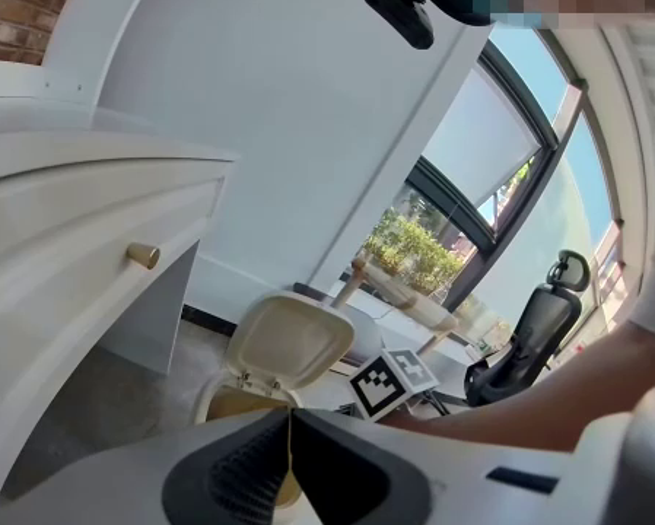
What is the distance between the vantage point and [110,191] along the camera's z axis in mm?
93

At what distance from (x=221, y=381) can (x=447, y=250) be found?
1.419 meters

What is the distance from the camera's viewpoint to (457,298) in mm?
1344

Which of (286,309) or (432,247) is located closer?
(286,309)

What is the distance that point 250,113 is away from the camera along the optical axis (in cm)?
61.9

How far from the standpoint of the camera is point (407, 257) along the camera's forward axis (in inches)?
53.24

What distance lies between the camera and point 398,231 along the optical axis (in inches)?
50.24

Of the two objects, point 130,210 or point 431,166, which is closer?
point 130,210

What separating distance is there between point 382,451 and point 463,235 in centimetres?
152.6

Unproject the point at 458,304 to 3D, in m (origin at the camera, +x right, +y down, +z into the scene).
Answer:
(0.870, 0.247, 1.375)

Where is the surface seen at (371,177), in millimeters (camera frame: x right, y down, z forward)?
(155, -297, 769)

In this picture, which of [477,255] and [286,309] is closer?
[286,309]

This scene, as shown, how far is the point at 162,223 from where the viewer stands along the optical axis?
19.1cm

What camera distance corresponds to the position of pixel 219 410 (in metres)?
0.341

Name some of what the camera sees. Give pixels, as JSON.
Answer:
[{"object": "cabinet", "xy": [40, 261]}]

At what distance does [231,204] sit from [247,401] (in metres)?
0.627

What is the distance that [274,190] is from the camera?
729mm

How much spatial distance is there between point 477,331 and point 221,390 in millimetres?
1992
